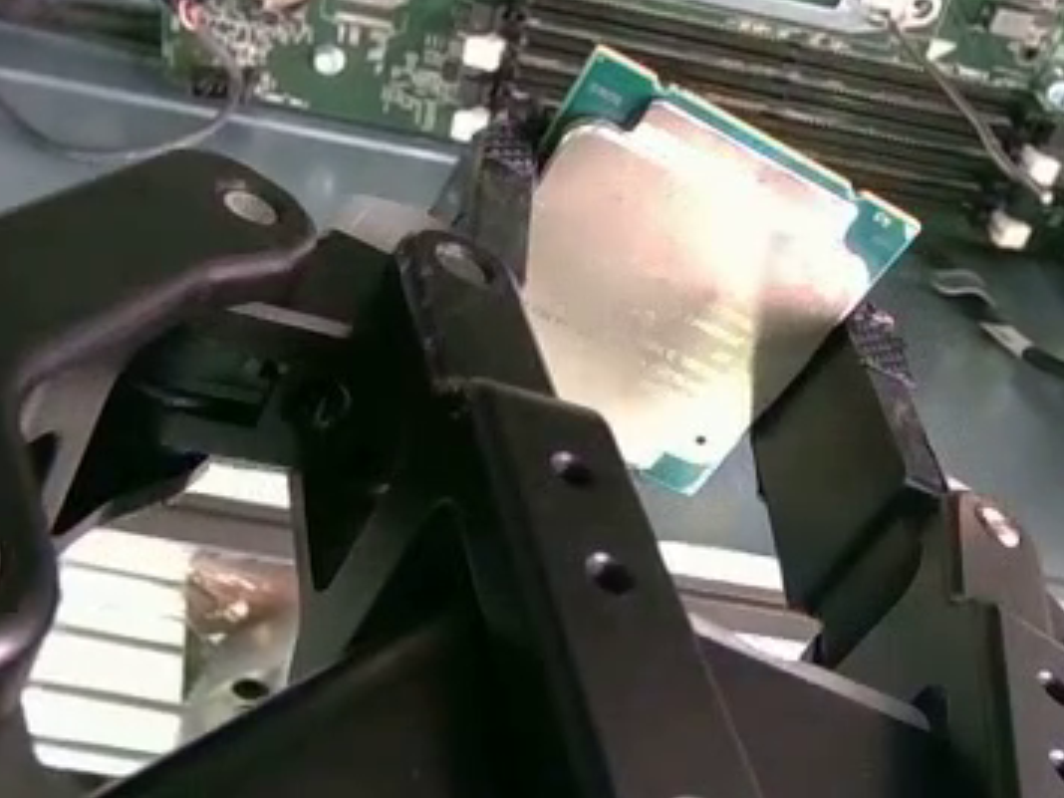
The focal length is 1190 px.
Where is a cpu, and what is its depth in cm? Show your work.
Location: (724, 231)
Opposite edges: (532, 198), (801, 364)
Size in the image = √((801 - 532)² + (364 - 198)²) = 316 px
Real size ≈ 4.1 cm
Distance = focal length × real size / size in the image = 1190 × 4.1 / 316 = 15.4 cm
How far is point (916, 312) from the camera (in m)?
0.31
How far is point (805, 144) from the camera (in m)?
0.32
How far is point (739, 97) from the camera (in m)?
0.31
